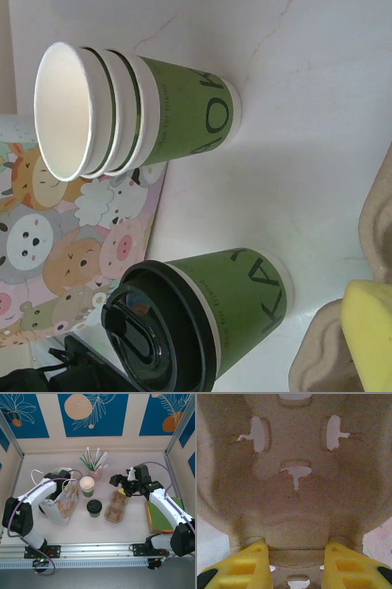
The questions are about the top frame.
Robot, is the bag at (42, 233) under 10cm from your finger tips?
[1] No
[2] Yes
[1]

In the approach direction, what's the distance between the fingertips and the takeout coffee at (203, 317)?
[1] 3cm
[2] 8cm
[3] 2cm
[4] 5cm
[2]

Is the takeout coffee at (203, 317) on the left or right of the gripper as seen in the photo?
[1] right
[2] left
[1]

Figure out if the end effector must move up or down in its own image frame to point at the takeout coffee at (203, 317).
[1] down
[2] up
[1]

